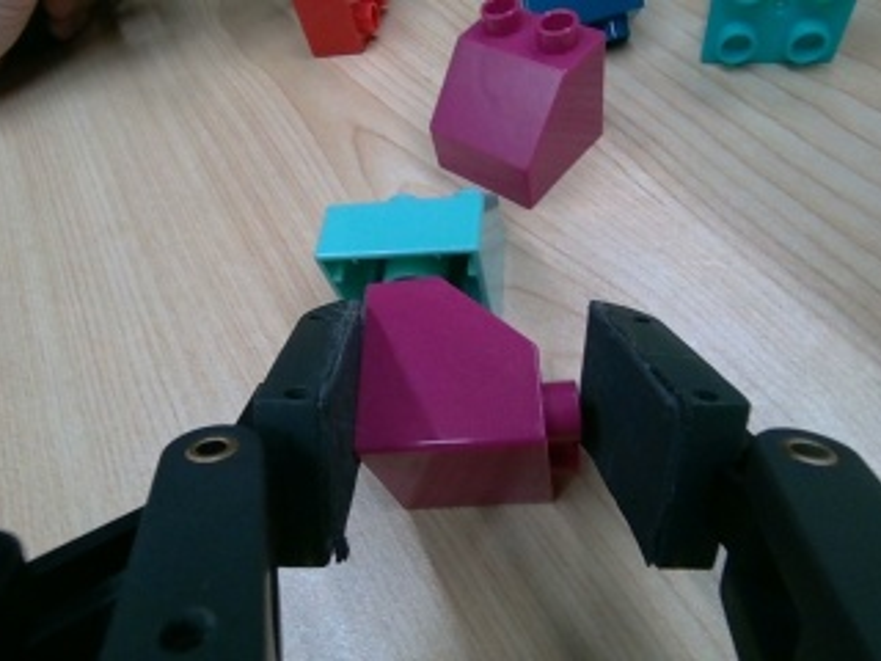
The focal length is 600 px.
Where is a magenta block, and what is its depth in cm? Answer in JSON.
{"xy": [518, 122], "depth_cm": 13.8}
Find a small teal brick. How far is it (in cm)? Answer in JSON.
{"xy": [761, 31], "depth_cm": 14.9}
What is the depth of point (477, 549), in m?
0.109
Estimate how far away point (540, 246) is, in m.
0.141
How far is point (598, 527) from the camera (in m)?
0.106
